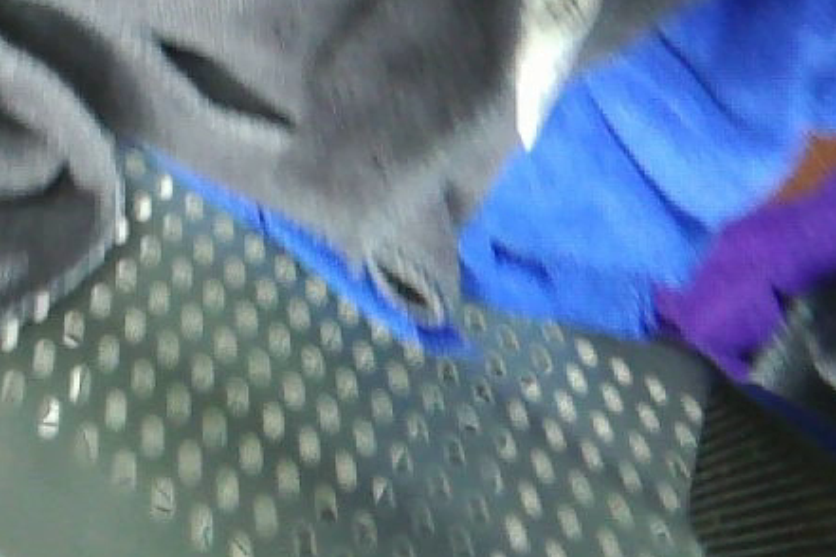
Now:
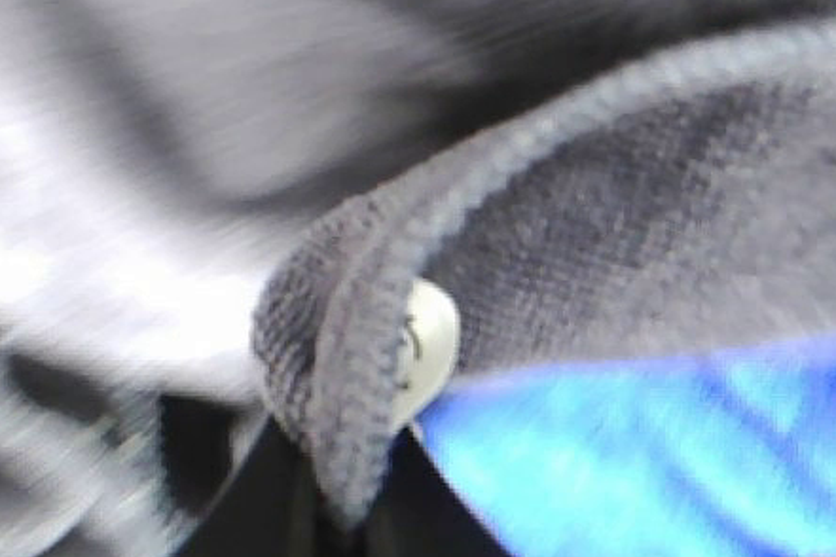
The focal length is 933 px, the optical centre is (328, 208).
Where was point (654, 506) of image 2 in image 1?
[584, 166]
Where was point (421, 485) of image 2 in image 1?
on the gripper
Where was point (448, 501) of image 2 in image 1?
on the gripper
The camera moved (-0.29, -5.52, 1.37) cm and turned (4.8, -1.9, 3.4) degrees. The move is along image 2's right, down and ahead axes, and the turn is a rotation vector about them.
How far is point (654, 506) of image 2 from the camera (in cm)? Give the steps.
In image 1: (584, 166)
Lens distortion: small
Corrected for the turn = (584, 166) rotated by (-4.8, 1.9, -3.4) degrees = (617, 228)
Parallax in y = 228 - 506 = -278 px
Pixels from centre = 228 - 208 = 20 px
Depth = (focal length * move down - pixels from centre * move ahead) / parallax = (933 * (-5.52) - 20 * 1.37) / (-278) = (-5150.16 - 27.4) / (-278) = -5177.56 / (-278) = 18.6 cm
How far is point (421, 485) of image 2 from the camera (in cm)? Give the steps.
In image 1: it moves with the camera, so can't triangulate
Depth: about 9.1 cm
